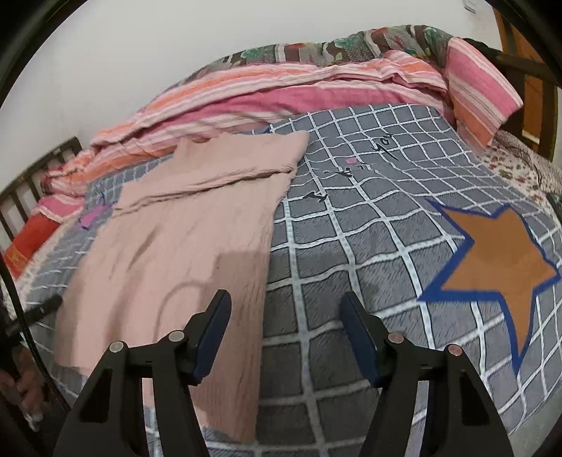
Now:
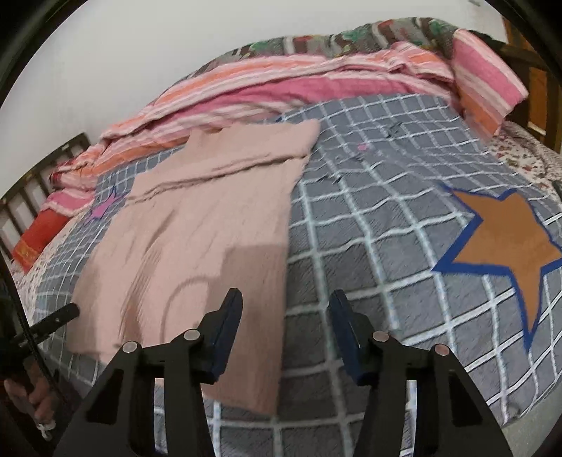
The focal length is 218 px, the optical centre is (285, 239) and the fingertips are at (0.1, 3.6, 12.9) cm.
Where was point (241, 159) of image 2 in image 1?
[226, 173]
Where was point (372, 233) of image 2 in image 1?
[357, 259]
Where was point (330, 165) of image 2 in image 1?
[317, 181]
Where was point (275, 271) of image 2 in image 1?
[254, 298]
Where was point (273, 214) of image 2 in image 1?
[256, 234]
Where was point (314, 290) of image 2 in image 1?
[294, 320]
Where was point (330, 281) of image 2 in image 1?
[309, 311]
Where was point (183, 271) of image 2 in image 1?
[166, 289]
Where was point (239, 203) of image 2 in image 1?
[223, 220]
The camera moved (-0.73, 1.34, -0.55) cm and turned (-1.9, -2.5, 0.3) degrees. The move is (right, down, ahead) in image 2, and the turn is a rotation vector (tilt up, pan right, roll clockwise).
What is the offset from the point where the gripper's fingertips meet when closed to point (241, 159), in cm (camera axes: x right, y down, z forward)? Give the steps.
In image 1: (226, 173)
Lens distortion: small
Corrected for the turn = (226, 173) rotated by (1.9, 2.5, -0.3) degrees = (235, 166)
Parallax in y = 166 - 159 = 7 px, too small to triangulate
Depth ≈ 32.0 cm
Right of the camera ≈ -7.0 cm
Down from the camera ≈ -12.5 cm
From the fingertips = (right, down, depth) - fingertips = (-7.0, -12.5, 32.0) - (0.1, 3.6, 12.9) = (-7.1, -16.1, 19.1) cm
If I closed now, would that point be between the fingertips? no
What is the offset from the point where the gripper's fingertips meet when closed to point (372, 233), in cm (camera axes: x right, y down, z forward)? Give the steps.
In image 1: (357, 259)
Lens distortion: small
Corrected for the turn = (357, 259) rotated by (1.9, 2.5, -0.3) degrees = (368, 252)
Parallax in y = 252 - 233 = 19 px
Pixels from centre = 252 - 239 = 13 px
Depth = (focal length × move down - pixels from centre × move ahead) / parallax = (218 × 1.34 - 13 × (-0.55)) / 19 = (292.12 - (-7.15)) / 19 = 299.27 / 19 = 15.8 cm
Right of the camera ≈ 6.7 cm
Down from the camera ≈ -0.4 cm
From the fingertips = (right, down, depth) - fingertips = (6.7, -0.4, 15.8) - (0.1, 3.6, 12.9) = (6.6, -4.0, 2.9) cm
If I closed now, would that point be between the fingertips? no
